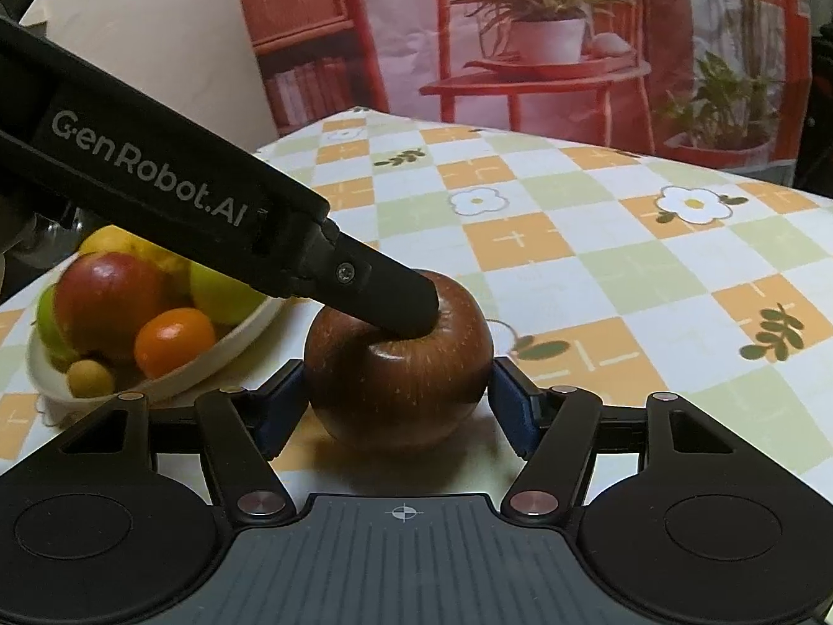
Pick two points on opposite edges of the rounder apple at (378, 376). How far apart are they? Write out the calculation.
Real size ≈ 5.5 cm
Edge pixels: (310, 402), (490, 334)
Size in the image = sqrt((490 - 310)^2 + (402 - 334)^2) = 192 px
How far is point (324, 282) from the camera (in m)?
0.103
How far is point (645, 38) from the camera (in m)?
0.730
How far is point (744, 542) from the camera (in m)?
0.039
